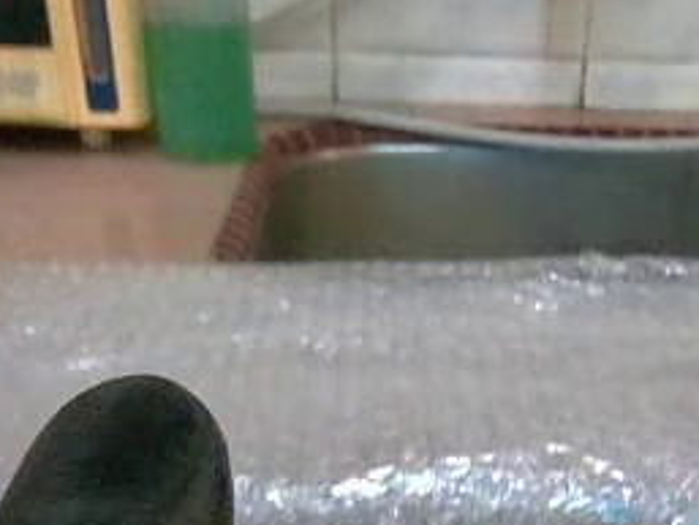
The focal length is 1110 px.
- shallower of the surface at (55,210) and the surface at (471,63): The surface at (55,210).
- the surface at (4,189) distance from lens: 25.6 inches.
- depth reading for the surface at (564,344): 15.9 inches.
